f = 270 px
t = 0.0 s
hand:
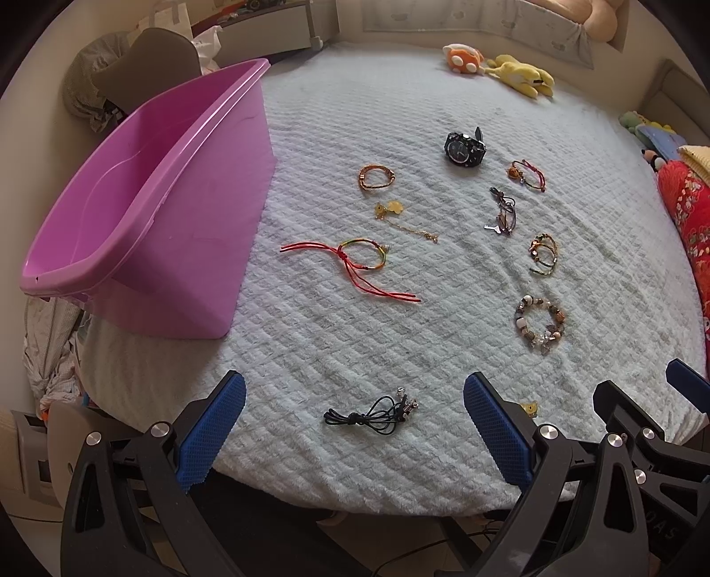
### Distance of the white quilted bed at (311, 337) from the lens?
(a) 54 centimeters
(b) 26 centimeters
b

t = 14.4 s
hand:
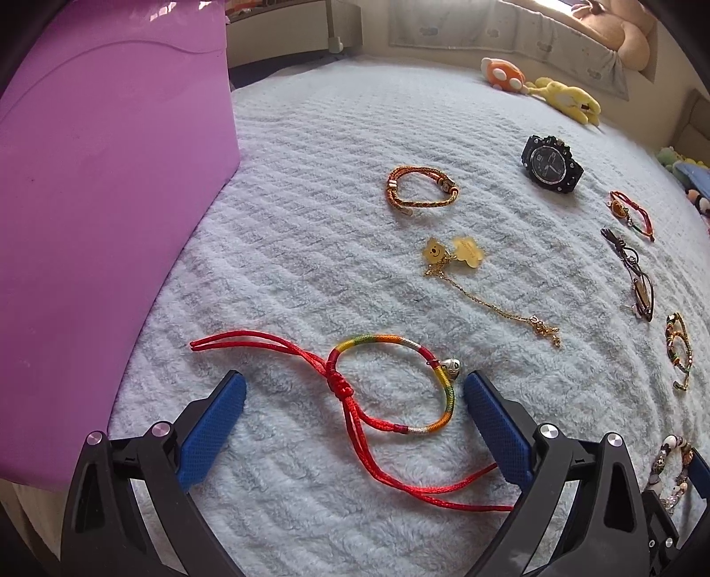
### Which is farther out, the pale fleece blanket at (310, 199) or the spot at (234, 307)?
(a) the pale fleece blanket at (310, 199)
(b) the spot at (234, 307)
a

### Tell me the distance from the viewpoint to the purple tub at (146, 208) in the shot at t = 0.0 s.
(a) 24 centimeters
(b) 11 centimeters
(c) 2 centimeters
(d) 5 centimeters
b

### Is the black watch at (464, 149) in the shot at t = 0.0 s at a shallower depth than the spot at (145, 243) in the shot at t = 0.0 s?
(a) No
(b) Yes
a

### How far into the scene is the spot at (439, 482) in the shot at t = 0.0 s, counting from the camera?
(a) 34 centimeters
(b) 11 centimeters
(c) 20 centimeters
c

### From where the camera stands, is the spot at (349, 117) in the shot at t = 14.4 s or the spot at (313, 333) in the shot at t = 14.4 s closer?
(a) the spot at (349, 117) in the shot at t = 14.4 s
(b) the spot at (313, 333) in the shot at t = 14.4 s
b

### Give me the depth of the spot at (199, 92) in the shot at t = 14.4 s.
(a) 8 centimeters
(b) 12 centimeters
b

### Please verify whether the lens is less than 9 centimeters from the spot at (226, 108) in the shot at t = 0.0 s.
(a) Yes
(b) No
b

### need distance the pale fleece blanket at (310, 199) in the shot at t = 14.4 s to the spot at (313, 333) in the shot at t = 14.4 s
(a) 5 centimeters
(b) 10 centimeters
b

